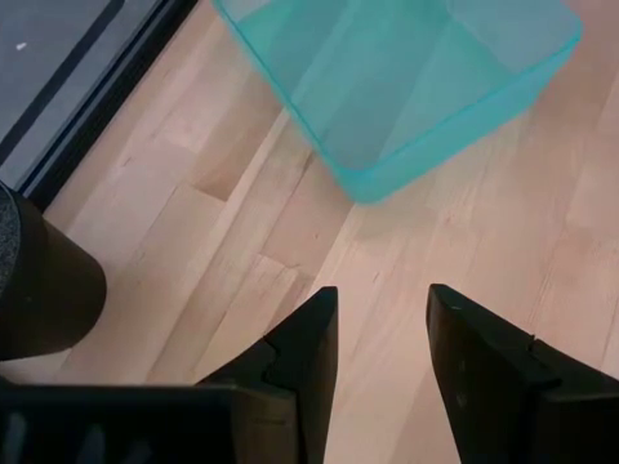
Q1. Can you tell how far the spot at (386, 344) is from the camera? No need to be exact.
A1. Approximately 274 mm.

Q2. Work out whether the spot at (187, 142) or the spot at (444, 266) is the more distant one.
A2. That would be the spot at (187, 142).

Q3. Not the pixel distance, the real one: how far is the spot at (517, 36) from the spot at (187, 142)? No need to be exact.
A3. I'd say 279 mm.

Q4. Depth estimate for the spot at (504, 192), please. No need to be exact.
A4. It's about 294 mm away.

Q5. Which is at less depth: the spot at (422, 324) or the spot at (115, 322)?
A5. The spot at (422, 324), it seems.

